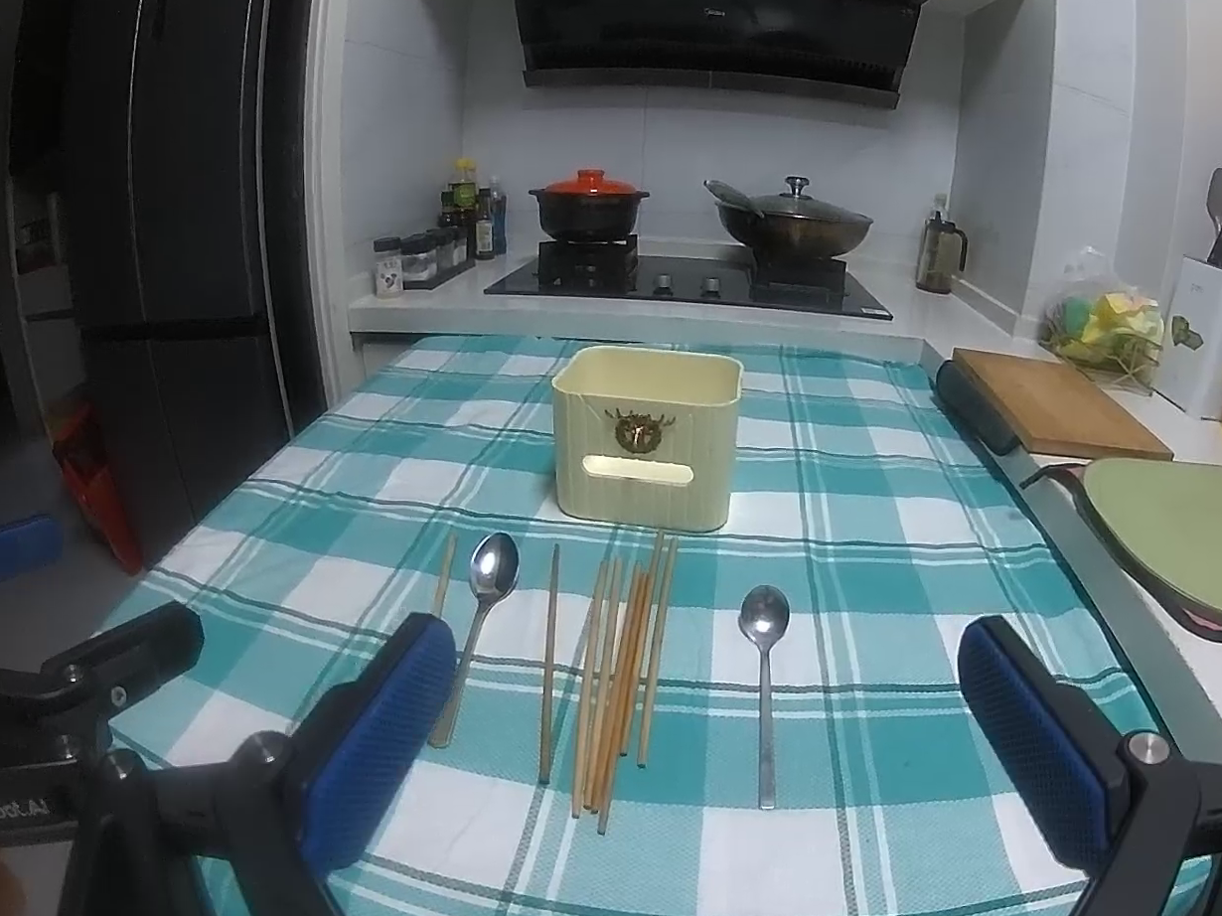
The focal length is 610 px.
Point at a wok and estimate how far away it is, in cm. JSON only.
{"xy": [789, 226], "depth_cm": 106.2}
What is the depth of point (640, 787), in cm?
30.2
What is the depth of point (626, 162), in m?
1.376
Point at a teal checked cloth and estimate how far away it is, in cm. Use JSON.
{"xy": [899, 894], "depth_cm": 23.8}
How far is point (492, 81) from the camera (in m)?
1.278
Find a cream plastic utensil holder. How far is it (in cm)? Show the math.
Pixel: (645, 423)
Endpoints: (554, 427), (734, 446)
Apparent span = √((734 - 554)² + (446 - 427)²) = 181 px
True span ≈ 15.3 cm
Depth = focal length · true span / apparent span = 610 · 15.3 / 181 = 51.6 cm
